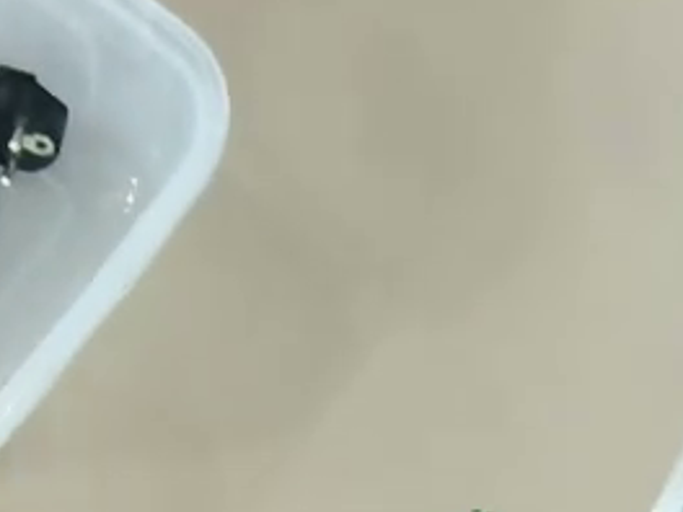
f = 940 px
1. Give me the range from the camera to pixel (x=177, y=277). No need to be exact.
0.41 m
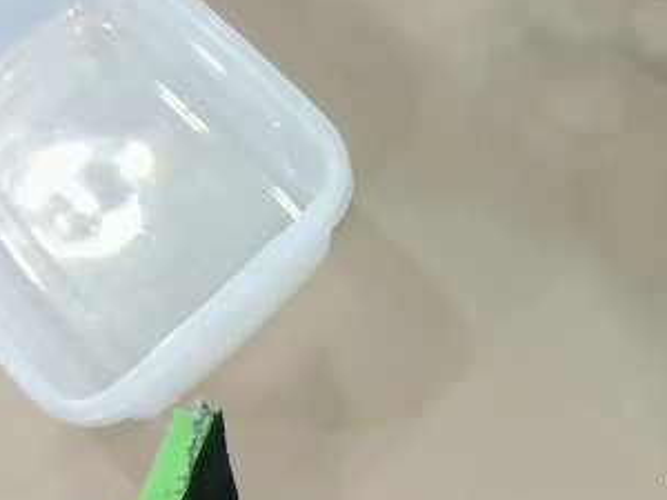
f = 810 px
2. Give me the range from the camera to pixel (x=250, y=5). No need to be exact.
0.59 m
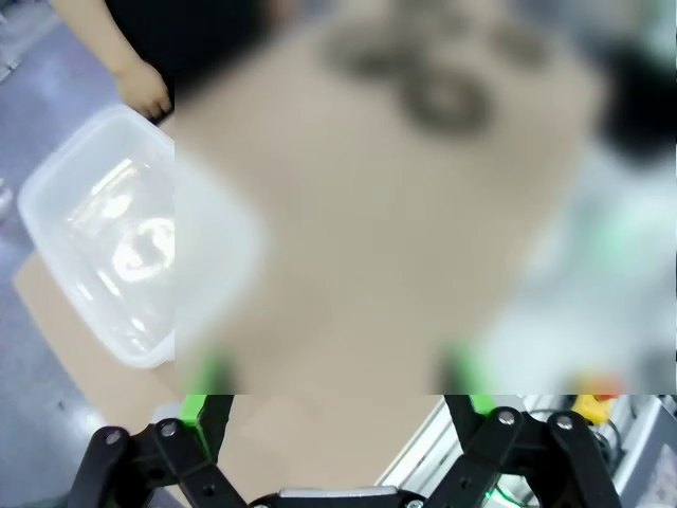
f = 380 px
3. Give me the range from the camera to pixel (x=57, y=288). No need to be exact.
0.46 m
